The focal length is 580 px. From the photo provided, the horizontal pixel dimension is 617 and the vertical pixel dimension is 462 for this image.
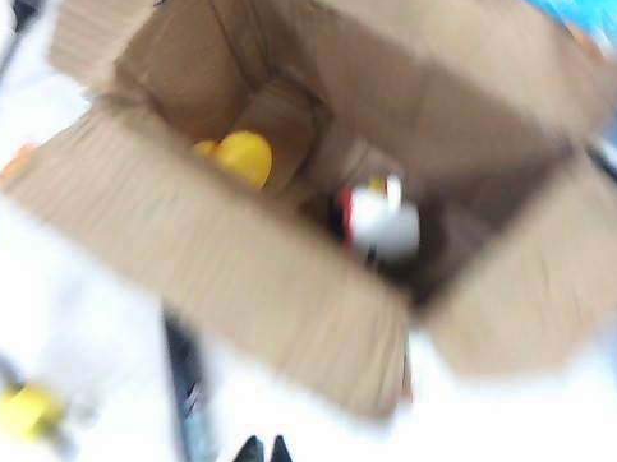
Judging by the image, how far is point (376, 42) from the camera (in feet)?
0.893

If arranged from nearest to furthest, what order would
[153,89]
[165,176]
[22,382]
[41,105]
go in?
[165,176]
[153,89]
[22,382]
[41,105]

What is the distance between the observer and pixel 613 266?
0.765ft

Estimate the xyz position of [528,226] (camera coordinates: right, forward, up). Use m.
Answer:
(0.089, 0.233, 0.002)

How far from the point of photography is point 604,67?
0.793ft

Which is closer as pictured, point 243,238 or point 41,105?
point 243,238

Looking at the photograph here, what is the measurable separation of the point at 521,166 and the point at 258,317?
0.144 meters

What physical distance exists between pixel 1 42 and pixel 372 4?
0.300m

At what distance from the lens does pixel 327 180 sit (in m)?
0.375

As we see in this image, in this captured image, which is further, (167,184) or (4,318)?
(4,318)

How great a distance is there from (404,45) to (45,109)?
10.62 inches

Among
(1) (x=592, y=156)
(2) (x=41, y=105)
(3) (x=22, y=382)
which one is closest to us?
(1) (x=592, y=156)

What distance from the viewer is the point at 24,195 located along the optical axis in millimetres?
263

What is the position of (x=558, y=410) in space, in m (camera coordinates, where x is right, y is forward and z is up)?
(0.154, 0.359, -0.111)

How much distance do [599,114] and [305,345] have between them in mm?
155

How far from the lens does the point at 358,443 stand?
34.2 cm

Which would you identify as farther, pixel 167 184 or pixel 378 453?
pixel 378 453

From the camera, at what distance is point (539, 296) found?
23.3 cm

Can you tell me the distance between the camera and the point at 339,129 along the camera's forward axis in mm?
377

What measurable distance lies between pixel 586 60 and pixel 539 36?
0.023 m

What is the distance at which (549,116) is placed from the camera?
242 millimetres

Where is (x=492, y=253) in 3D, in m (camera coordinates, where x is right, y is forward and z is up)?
(0.074, 0.232, -0.009)

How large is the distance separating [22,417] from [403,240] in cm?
21.7
